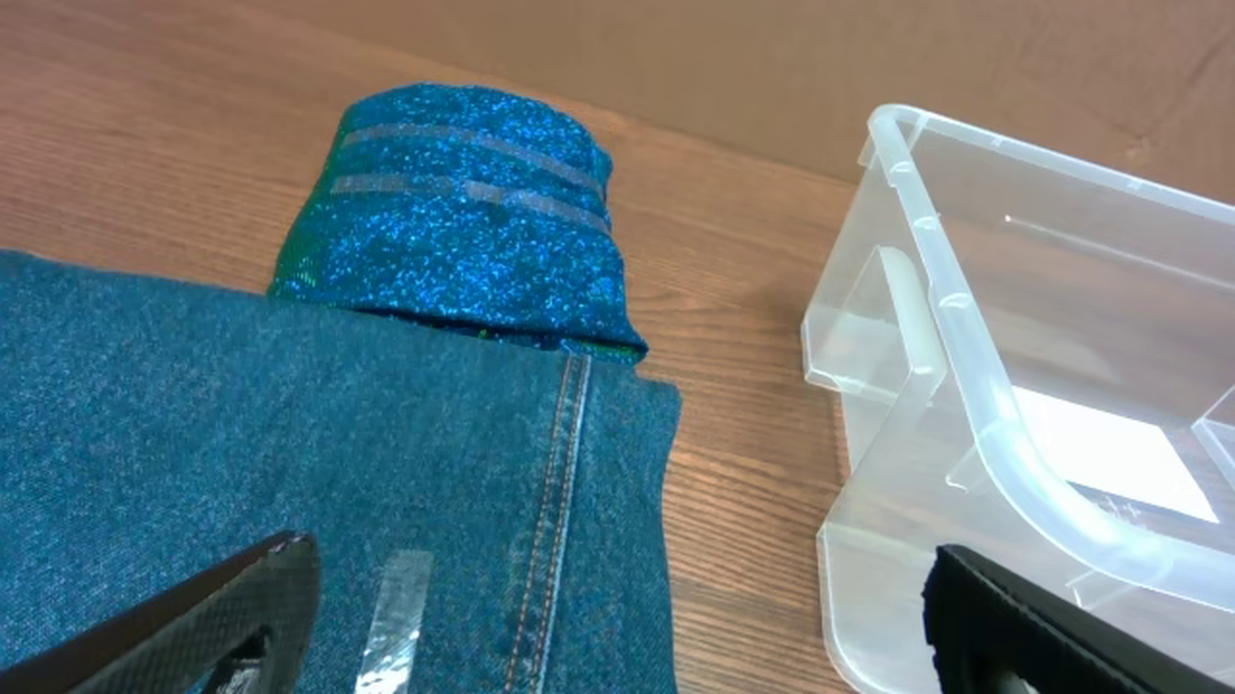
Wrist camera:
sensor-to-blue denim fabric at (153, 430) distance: 22.9 cm
